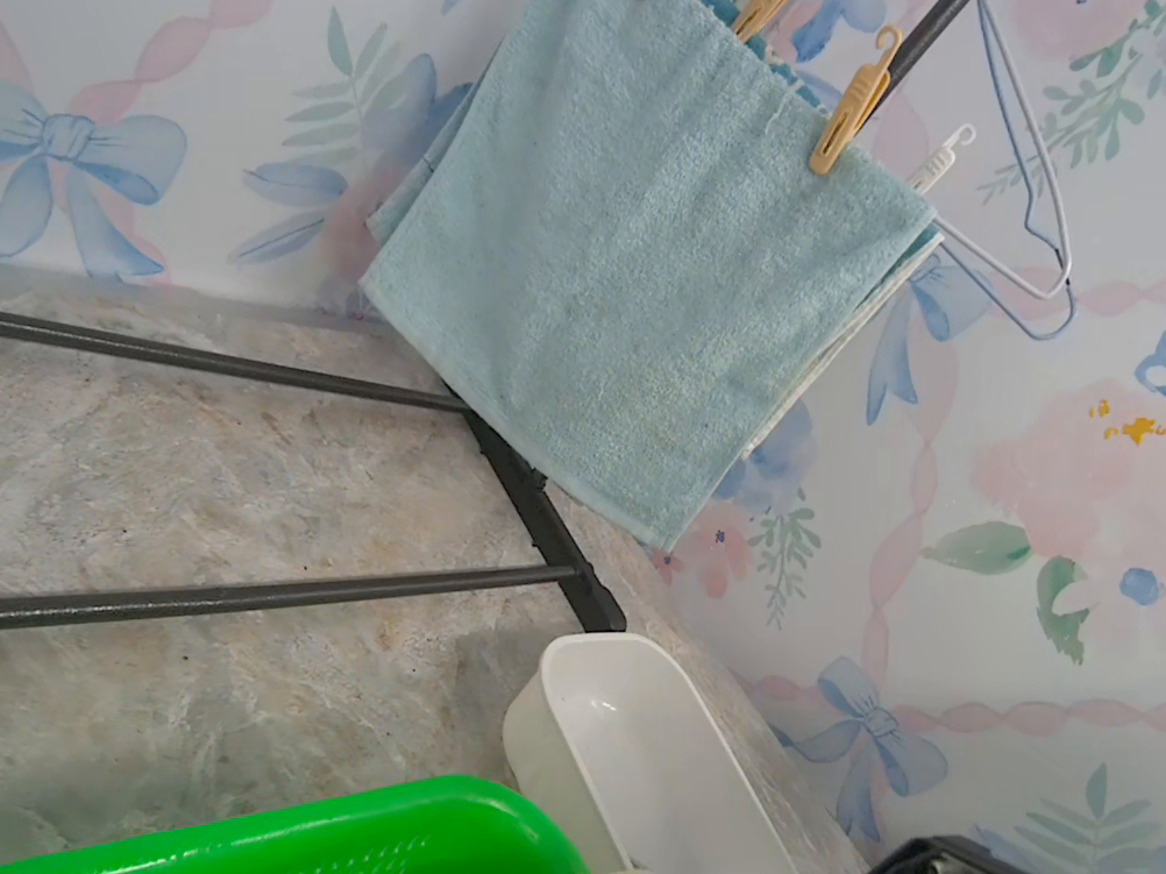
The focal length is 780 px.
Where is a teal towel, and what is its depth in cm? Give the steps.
Location: (628, 272)
Edges: (469, 402), (765, 63)
Size in pixels = √((765 - 469)² + (402 - 63)²) = 450 px
True size ≈ 29.5 cm
Distance = focal length × true size / size in pixels = 780 × 29.5 / 450 = 51.1 cm
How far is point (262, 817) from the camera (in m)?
0.275
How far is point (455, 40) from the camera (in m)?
0.608
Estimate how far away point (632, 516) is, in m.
0.585
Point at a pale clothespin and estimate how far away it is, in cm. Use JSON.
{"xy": [868, 84], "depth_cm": 43.9}
